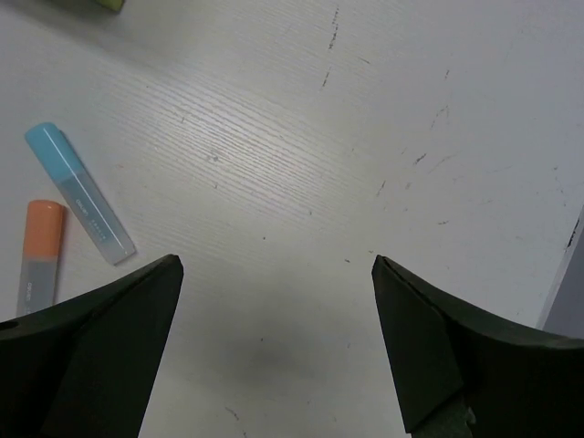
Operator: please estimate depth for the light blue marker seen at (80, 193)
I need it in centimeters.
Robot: 27.0 centimetres.
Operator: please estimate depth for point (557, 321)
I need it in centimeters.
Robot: 33.3 centimetres.
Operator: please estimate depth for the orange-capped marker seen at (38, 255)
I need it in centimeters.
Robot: 26.8 centimetres.
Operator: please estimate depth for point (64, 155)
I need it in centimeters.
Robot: 26.7 centimetres.
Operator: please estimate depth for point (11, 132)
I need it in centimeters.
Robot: 27.8 centimetres.
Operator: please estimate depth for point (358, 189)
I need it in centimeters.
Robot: 30.8 centimetres.
